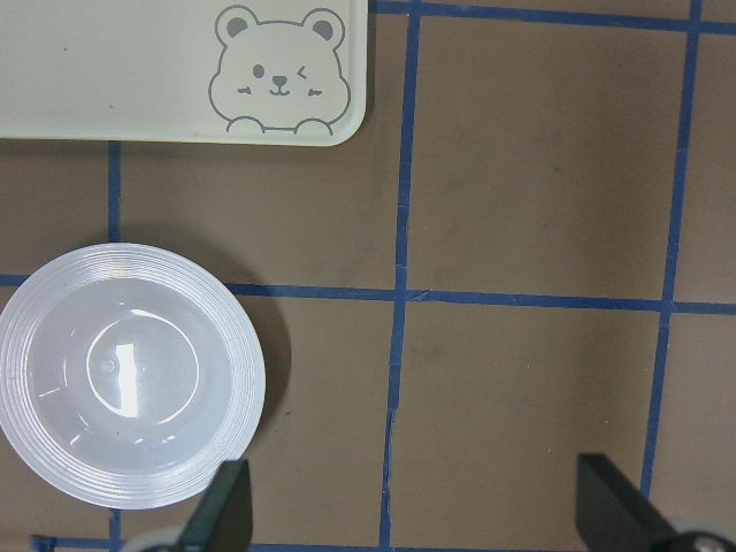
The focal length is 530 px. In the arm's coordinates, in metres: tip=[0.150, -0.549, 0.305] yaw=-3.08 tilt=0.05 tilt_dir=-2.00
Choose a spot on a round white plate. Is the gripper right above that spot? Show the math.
Round white plate: pixel (133, 380)
Where the gripper would land: (377, 324)
Error right in the picture ≈ -0.213 m
Error up in the picture ≈ -0.045 m
Picture right, in the arm's axes = (cos(yaw), sin(yaw)) = (cos(-3.08), sin(-3.08)) = (-0.998, -0.062)
Picture up, in the arm's axes = (-sin(yaw), cos(yaw)) = (0.062, -0.998)
Move = error right · picture right + error up · picture up = -0.213 · (-0.998, -0.062) + (-0.045) · (0.062, -0.998) = (0.210, 0.058) m
Target = tip + move = (0.150, -0.549) + (0.210, 0.058) = (0.360, -0.491) m
Distance to move = √(0.210² + 0.058²) = 0.218 m
Lined up (within 0.02 m)? 0.218 ≥ 0.02, so no
